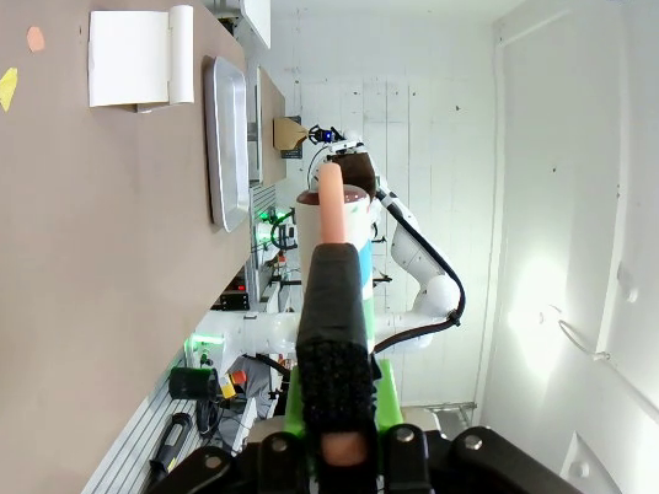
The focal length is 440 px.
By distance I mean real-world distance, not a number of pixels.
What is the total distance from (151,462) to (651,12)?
2.794m

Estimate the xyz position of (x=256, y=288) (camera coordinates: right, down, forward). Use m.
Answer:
(-0.408, 0.228, 2.441)

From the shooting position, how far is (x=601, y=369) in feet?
7.670

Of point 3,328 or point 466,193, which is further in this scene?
point 466,193

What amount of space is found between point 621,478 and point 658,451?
1.341 ft

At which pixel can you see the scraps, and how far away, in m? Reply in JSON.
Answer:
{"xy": [7, 87], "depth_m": 0.256}

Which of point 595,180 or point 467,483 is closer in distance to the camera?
point 467,483

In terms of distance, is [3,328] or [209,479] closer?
[209,479]

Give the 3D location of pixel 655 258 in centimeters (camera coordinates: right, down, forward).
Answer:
(168.5, 3.1, 186.4)

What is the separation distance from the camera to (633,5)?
177.7 centimetres

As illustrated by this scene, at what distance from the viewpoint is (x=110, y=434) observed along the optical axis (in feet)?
1.337

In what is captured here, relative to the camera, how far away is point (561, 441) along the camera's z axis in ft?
9.081

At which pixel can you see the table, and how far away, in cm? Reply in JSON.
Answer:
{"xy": [41, 266], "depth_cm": 31.2}

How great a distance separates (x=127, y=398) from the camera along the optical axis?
0.460 metres

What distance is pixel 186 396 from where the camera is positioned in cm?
99.0

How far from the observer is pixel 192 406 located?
1080mm

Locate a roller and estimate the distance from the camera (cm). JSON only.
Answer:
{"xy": [333, 315], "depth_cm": 11.7}

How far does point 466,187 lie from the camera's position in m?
4.261

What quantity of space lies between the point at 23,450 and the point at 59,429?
2.18 inches

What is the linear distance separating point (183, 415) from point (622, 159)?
2482 millimetres
